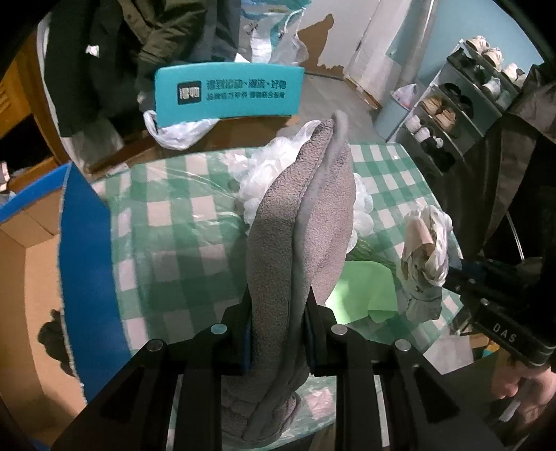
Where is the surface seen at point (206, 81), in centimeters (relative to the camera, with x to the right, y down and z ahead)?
(-14.5, -31.5, 33.9)

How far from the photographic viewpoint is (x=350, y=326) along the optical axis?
0.247m

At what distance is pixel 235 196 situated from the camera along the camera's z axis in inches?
11.22

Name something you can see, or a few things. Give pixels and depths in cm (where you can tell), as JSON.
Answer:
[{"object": "teal box", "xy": [226, 93], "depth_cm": 37.9}, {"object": "green checked table", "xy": [173, 236], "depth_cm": 23.4}, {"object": "light green sheet", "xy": [365, 291], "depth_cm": 26.5}, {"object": "shoe rack", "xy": [462, 103]}, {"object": "folded grey towel", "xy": [306, 222], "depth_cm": 9.2}]

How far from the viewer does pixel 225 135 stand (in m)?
0.487

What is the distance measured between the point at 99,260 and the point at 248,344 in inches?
8.15

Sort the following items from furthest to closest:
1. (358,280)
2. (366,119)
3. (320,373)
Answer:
(366,119) → (358,280) → (320,373)

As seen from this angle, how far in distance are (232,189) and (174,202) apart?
8.3cm

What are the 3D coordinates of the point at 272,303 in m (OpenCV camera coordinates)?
(-0.002, 0.029, 0.085)

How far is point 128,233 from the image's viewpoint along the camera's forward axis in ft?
0.704

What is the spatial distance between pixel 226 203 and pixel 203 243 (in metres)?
0.064

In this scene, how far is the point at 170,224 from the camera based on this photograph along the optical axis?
238 millimetres

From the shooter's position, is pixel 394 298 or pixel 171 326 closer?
pixel 171 326

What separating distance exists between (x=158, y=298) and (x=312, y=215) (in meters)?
0.191

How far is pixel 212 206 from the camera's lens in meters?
0.269

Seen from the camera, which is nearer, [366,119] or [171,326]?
[171,326]

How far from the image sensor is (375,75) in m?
1.185

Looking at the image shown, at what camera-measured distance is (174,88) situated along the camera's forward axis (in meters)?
0.322
